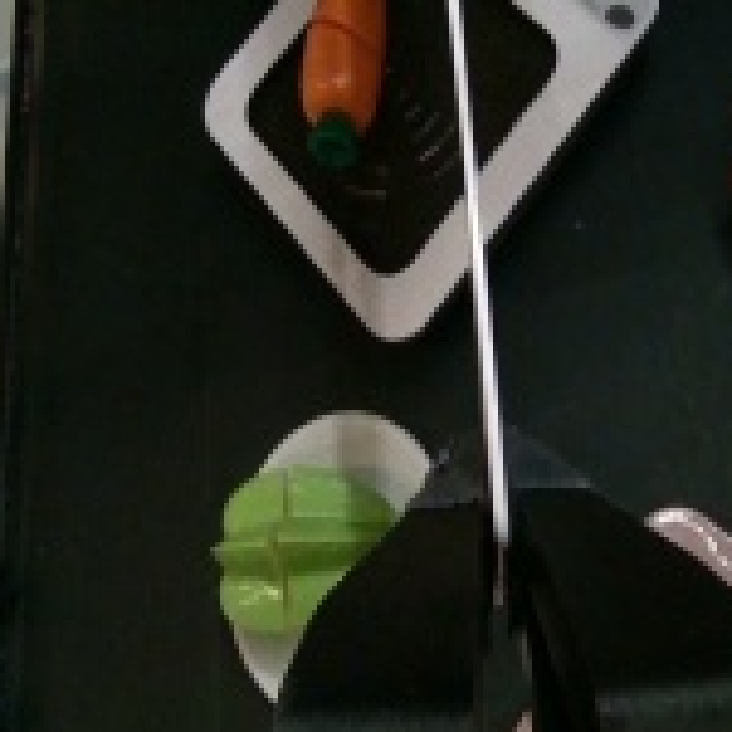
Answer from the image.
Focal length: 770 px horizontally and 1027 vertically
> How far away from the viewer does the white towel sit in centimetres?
I don't see the white towel anywhere in the frame.
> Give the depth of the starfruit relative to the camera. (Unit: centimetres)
~31.8 cm.
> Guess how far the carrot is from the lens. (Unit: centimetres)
~40.9 cm.
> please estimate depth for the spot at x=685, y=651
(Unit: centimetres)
~7.2 cm.
